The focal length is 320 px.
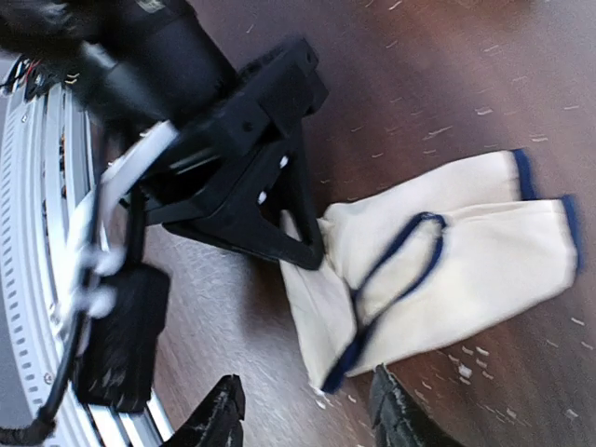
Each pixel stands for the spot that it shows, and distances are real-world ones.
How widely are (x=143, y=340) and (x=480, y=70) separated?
0.867 ft

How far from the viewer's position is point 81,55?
0.242ft

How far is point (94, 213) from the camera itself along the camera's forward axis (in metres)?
0.074

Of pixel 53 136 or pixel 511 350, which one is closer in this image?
pixel 511 350

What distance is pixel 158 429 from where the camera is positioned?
0.167 m

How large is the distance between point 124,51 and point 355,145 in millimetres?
146

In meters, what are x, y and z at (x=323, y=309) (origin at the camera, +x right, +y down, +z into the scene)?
(0.011, 0.048, 0.166)

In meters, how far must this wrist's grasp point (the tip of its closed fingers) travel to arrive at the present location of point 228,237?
0.062

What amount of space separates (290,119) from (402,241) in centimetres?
9.7

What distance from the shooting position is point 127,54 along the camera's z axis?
7.9 centimetres

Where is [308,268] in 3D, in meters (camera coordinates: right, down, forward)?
(0.003, 0.024, 0.161)

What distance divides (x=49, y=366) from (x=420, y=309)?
28.0cm

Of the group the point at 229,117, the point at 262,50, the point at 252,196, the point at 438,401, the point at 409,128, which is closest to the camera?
the point at 229,117

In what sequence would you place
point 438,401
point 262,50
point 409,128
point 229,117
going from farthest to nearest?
point 262,50 → point 409,128 → point 438,401 → point 229,117

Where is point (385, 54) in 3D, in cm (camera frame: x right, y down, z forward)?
(6.2, -12.5, 20.8)

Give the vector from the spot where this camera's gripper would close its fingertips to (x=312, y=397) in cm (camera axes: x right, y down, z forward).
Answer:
(0.4, 4.6, 7.0)

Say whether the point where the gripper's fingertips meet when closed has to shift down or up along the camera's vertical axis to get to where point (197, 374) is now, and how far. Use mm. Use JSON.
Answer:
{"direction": "down", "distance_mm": 40}

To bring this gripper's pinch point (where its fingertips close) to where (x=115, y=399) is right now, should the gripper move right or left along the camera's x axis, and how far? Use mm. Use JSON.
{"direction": "left", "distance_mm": 57}

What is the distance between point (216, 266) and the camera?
187 mm

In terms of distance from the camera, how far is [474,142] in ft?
0.604

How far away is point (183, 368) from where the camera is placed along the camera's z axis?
174mm

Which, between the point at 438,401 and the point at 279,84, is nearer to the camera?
the point at 279,84

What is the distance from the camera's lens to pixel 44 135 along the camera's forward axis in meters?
0.243

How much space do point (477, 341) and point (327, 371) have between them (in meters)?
0.090

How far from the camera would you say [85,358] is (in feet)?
0.223

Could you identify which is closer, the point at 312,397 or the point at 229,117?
the point at 229,117

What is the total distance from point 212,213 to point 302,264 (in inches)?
2.51
